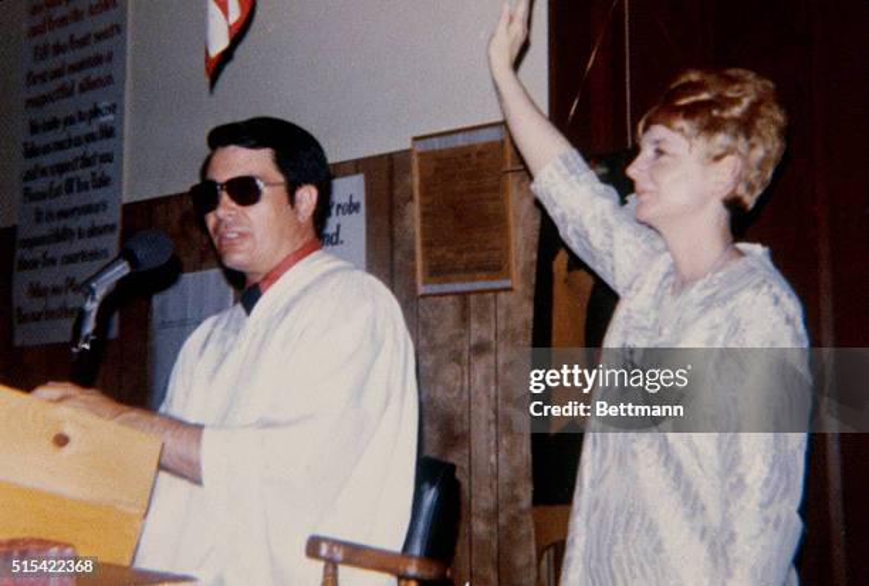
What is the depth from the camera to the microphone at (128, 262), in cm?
228.3
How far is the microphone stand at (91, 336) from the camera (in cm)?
211.5
